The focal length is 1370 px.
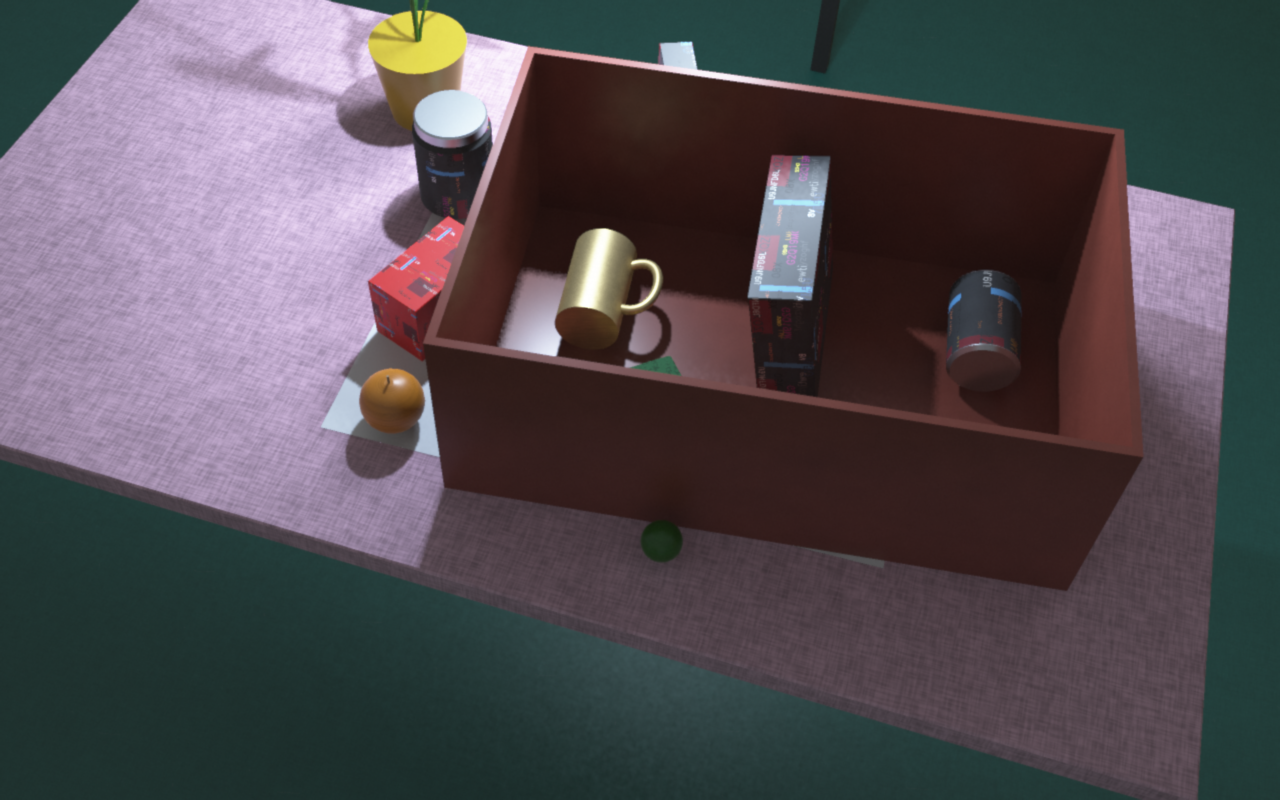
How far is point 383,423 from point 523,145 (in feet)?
1.060

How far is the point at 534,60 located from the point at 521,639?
3.629 feet

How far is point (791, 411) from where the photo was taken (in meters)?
1.142

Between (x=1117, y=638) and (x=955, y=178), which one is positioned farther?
(x=955, y=178)

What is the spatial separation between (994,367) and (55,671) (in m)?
1.566

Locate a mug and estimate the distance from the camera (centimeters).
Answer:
(601, 289), 140.2 centimeters

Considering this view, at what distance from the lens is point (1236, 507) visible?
2.424 metres

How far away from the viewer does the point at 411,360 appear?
1425 millimetres

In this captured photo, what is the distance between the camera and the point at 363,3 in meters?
3.199

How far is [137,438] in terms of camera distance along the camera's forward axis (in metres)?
1.354

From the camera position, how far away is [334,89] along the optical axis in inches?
66.02

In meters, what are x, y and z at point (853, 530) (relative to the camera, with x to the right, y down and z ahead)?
(0.197, 0.121, 1.266)

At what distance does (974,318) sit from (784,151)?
0.862 feet

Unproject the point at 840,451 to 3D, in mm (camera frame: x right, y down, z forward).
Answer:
(172, 44, 1174)

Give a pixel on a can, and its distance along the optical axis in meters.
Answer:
[984, 331], 1.374 meters

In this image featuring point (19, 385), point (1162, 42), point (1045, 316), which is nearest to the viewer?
point (19, 385)

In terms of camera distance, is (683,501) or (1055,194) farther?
(1055,194)

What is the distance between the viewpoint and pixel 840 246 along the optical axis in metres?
1.531

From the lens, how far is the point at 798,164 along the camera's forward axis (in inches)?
54.26
